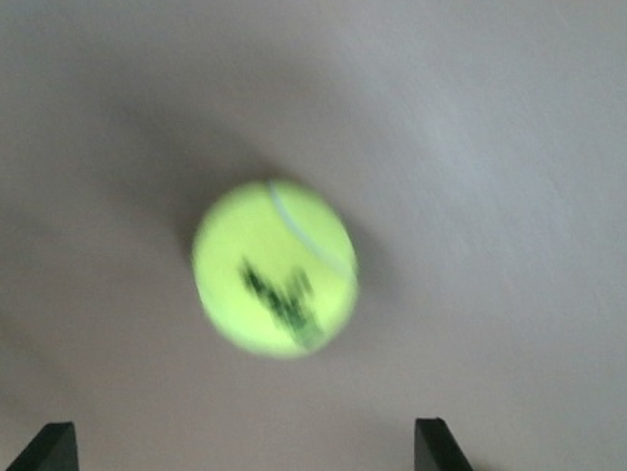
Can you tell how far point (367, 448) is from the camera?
296 millimeters

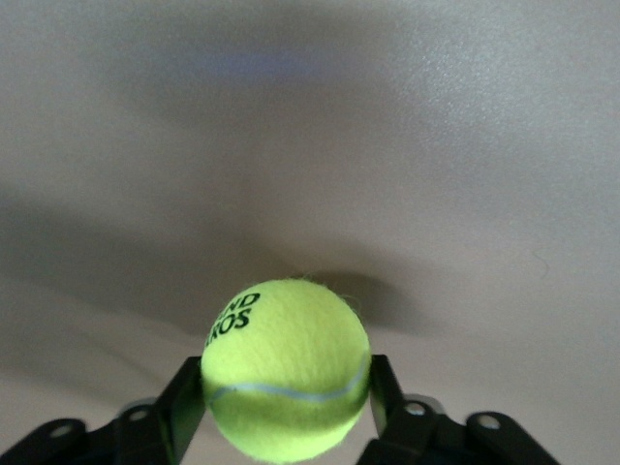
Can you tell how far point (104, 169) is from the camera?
151 millimeters

